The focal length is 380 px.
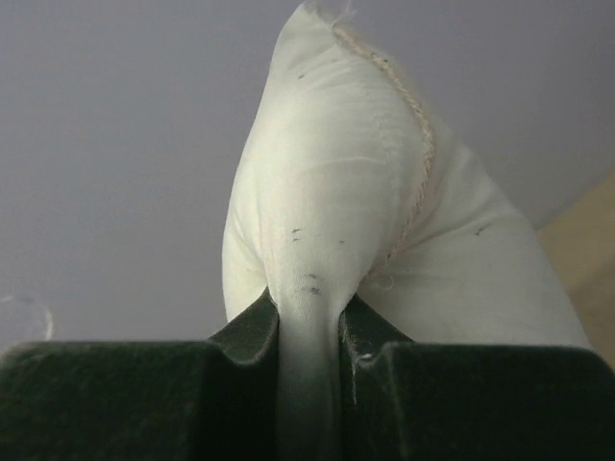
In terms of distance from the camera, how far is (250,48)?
424 millimetres

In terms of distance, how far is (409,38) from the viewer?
1.415 feet

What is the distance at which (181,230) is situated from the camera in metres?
0.550

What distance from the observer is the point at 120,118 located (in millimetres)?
456

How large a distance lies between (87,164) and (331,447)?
1.680 feet

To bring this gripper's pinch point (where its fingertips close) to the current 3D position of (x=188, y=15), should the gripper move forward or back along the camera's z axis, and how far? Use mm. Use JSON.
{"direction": "forward", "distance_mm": 255}

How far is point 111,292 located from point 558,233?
69.0cm

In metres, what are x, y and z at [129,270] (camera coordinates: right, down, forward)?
(-0.291, 0.055, 0.590)

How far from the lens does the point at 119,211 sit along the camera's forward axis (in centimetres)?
52.9

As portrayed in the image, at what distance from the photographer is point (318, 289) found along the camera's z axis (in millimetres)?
98

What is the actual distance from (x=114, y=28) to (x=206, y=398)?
485 mm

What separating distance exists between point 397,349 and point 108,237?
0.603 meters

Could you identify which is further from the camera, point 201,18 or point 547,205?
point 547,205

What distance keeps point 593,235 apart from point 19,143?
74.2 centimetres

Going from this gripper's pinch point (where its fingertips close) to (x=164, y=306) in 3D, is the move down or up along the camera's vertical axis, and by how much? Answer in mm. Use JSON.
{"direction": "down", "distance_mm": 104}

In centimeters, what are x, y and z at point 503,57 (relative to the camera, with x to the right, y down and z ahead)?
(22.5, -21.3, 44.4)

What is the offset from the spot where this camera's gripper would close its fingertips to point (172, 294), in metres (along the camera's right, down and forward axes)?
(-0.230, 0.080, 0.466)

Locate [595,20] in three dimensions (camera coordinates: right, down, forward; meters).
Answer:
(0.320, -0.245, 0.425)

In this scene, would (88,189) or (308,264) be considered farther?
(88,189)

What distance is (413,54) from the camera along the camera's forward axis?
441 mm

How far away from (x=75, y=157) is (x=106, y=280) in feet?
0.704

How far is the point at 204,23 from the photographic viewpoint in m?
0.409

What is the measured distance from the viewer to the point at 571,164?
520 mm

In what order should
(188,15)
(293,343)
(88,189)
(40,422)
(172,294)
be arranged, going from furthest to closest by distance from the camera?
(172,294), (88,189), (188,15), (293,343), (40,422)

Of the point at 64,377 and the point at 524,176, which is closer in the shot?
the point at 64,377

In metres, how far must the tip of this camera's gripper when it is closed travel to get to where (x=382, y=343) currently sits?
0.074

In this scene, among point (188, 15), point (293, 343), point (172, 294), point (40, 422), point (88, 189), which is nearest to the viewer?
point (40, 422)
